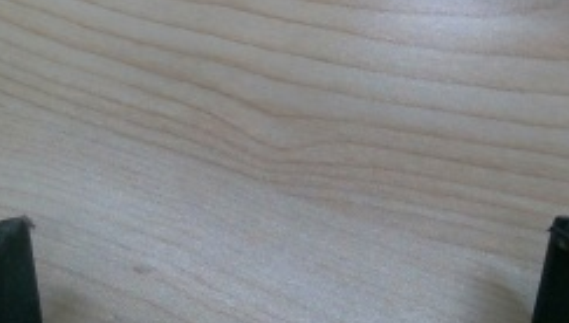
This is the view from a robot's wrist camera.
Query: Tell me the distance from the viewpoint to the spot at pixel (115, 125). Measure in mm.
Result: 137 mm
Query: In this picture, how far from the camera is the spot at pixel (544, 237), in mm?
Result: 128 mm
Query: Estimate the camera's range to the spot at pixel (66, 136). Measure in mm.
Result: 134 mm
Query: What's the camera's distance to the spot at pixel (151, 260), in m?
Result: 0.118 m
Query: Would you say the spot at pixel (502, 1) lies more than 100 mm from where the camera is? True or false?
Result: True
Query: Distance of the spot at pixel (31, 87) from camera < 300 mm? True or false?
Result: True
